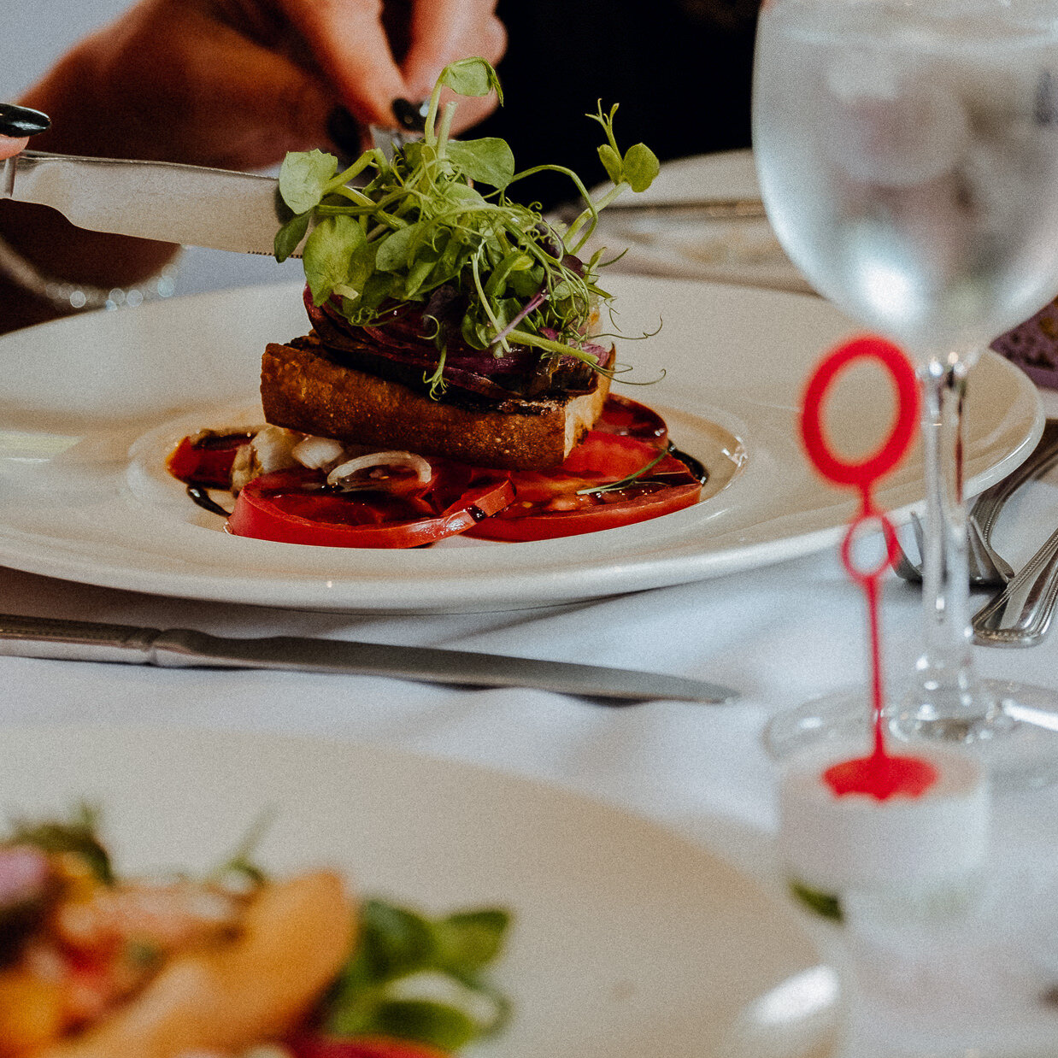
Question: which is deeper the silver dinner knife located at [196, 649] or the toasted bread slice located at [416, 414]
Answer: the toasted bread slice

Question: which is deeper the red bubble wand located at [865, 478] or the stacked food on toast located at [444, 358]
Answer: the stacked food on toast

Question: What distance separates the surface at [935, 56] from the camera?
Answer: ~55.0 cm

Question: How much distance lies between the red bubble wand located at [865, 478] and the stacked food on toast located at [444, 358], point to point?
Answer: ~20.7 cm

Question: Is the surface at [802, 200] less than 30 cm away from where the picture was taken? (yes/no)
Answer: no

